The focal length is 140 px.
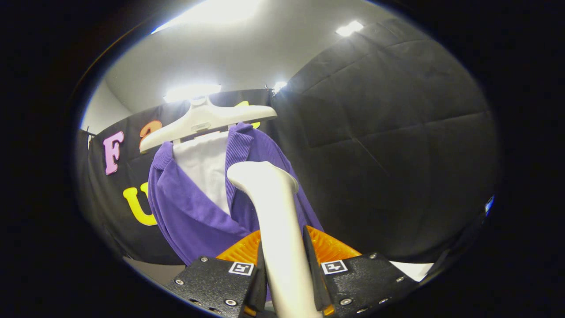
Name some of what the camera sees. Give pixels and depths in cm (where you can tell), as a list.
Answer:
- white garment steamer (276,207): 12.1 cm
- white inner garment (204,170): 27.4 cm
- white hanger (205,119)
- purple shirt (190,212): 21.7 cm

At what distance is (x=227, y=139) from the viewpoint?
0.981ft

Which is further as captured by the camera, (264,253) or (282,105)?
(282,105)

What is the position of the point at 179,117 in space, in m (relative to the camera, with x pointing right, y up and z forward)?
(-0.748, 0.378, 0.759)

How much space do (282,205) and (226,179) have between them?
0.615 ft

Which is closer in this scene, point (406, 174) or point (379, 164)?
point (406, 174)

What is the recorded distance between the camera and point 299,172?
1121 millimetres

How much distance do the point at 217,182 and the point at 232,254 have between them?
22.7cm

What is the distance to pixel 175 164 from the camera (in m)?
0.23

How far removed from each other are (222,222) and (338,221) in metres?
0.83

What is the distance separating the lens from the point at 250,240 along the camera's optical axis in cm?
10.7

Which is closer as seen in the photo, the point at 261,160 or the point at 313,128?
the point at 261,160

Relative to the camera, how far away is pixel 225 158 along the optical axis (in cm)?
29.2

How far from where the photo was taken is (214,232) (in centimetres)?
24.1

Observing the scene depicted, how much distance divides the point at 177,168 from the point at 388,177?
0.72 meters

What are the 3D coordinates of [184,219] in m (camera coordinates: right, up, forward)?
(-0.213, -0.130, 0.225)

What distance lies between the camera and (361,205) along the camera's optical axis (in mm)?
668

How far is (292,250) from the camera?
0.290 feet
